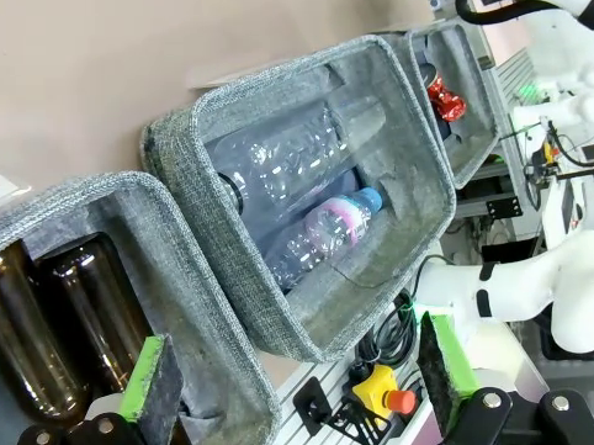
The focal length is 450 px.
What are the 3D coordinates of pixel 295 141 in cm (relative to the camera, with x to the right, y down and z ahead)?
(-0.2, -8.6, 46.8)

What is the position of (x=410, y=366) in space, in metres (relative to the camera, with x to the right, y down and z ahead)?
(0.226, 0.284, 0.834)

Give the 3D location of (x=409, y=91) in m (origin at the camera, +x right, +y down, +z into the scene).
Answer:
(0.125, -0.144, 0.469)

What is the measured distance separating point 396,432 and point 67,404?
2.335 feet

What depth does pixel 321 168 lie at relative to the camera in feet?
1.629

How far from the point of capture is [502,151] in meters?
1.668

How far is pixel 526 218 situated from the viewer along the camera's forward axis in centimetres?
176.2

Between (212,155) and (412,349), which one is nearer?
(212,155)

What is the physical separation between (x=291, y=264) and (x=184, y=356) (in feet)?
0.502

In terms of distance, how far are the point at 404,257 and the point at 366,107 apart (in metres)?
0.184

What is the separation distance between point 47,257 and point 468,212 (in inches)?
76.48

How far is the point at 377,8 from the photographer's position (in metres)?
0.653

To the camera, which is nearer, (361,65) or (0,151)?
(0,151)

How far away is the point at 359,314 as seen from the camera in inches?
15.23

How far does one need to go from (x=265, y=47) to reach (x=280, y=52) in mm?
24

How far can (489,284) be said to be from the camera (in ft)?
2.507

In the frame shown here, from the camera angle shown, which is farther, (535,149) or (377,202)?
(535,149)

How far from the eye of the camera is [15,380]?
0.704 feet

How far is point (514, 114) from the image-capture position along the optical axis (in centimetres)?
167.2

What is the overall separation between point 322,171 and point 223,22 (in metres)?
0.195

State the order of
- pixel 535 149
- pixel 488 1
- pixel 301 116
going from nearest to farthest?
pixel 301 116, pixel 488 1, pixel 535 149

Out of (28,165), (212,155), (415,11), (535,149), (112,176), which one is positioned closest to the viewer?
(112,176)

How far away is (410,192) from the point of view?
53.3 cm
